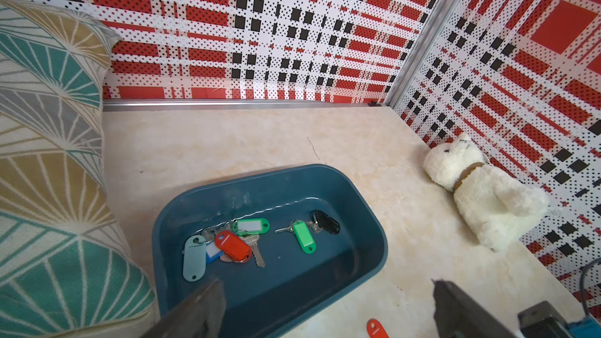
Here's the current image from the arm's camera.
Along the tool axis, the storage box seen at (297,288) sits beyond the tool tip by 12.7cm.
The off-center distance of the storage box from the gripper centerline is 3.7cm to the left.
